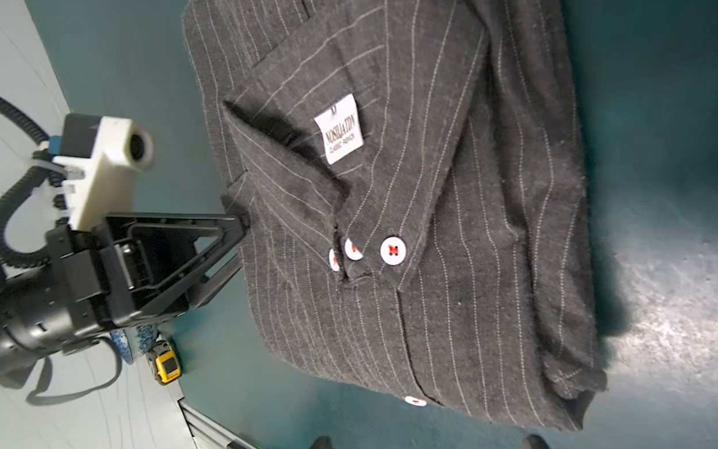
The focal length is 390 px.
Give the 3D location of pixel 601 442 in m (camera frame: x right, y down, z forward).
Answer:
(0.111, 0.093, 0.158)

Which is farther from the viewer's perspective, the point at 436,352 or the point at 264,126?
the point at 264,126

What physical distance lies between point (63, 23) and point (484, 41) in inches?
25.56

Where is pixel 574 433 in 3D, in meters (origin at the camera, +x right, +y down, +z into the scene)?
(0.103, 0.093, 0.167)

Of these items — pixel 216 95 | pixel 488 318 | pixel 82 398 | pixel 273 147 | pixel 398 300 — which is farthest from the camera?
pixel 82 398

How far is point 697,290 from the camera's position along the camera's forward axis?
117 millimetres

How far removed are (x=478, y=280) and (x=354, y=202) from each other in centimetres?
6.8

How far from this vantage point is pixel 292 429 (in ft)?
1.370

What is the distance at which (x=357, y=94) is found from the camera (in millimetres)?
177

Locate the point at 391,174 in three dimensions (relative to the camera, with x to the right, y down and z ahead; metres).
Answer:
(0.015, -0.020, 0.166)

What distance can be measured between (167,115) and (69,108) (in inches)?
15.90

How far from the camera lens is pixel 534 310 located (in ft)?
0.467

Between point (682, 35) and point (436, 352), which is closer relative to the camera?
point (682, 35)

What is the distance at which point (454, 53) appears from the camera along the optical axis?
12.7cm

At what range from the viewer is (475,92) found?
0.136 metres

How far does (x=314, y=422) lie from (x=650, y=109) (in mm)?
362

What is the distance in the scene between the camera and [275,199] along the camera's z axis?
0.762 feet

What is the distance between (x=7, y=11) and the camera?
0.676 m

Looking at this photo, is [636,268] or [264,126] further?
[264,126]

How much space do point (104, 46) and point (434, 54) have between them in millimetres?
494

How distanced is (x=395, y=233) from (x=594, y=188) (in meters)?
0.083

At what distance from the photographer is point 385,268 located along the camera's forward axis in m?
0.178

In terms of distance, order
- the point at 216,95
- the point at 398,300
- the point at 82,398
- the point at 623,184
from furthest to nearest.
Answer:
the point at 82,398 → the point at 216,95 → the point at 398,300 → the point at 623,184
